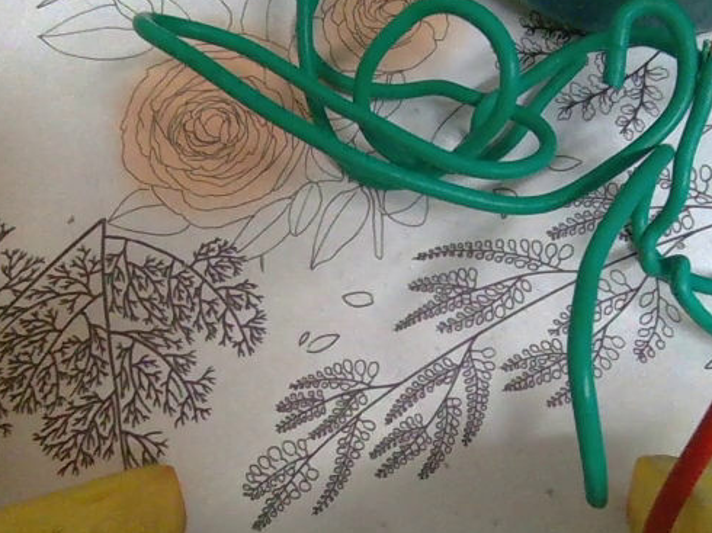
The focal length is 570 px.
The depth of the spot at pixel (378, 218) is 10.8 cm.
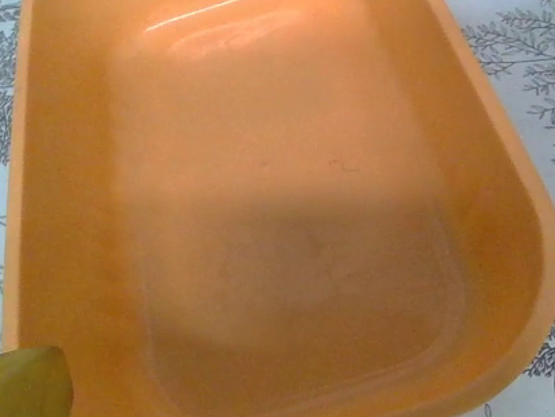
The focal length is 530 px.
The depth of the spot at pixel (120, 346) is 20.7 cm.
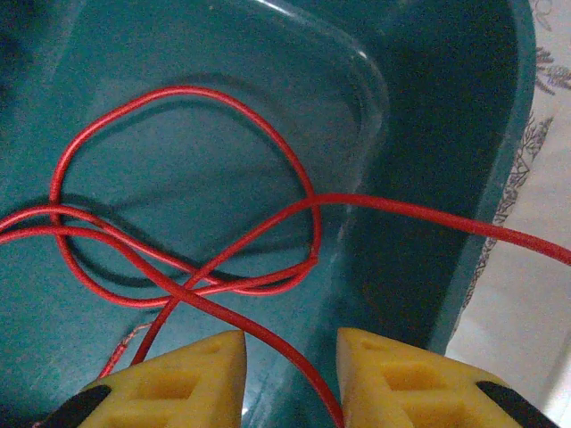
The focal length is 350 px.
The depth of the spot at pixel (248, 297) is 14.4 cm.
